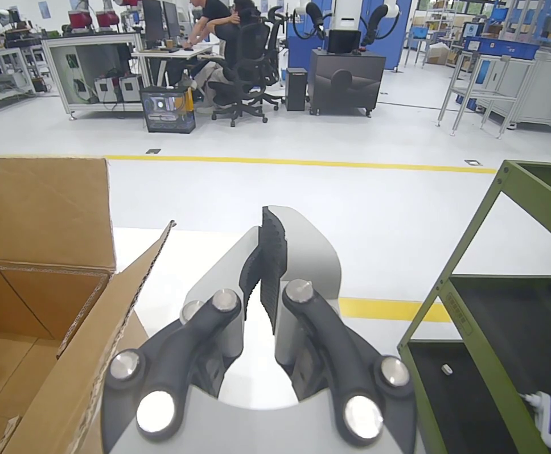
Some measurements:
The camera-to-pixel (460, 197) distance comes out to 6.4 ft.
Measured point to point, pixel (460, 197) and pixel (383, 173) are 1.9 ft apart.
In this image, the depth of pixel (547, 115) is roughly 10.2 ft.
